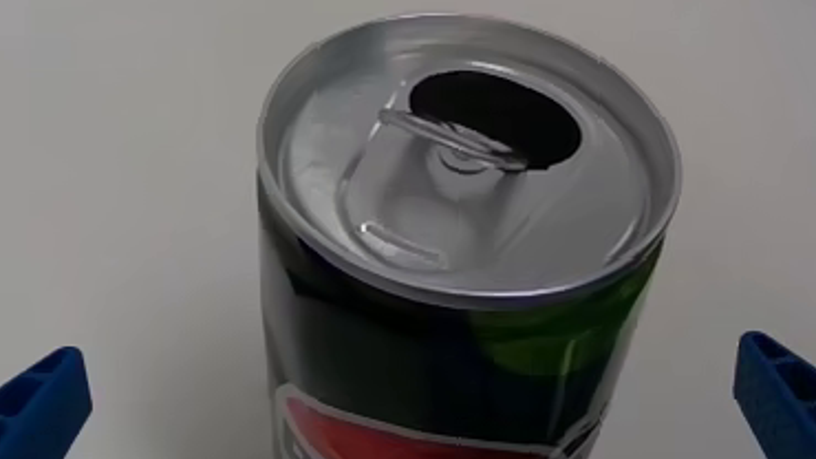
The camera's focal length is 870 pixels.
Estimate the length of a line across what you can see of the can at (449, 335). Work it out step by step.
Real span ~ 4.8 cm
Edges: (265, 335), (629, 335)
Apparent span = 629 - 265 = 364 px
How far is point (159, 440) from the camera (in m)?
0.185
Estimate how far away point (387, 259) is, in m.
0.096
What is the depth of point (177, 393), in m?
0.194
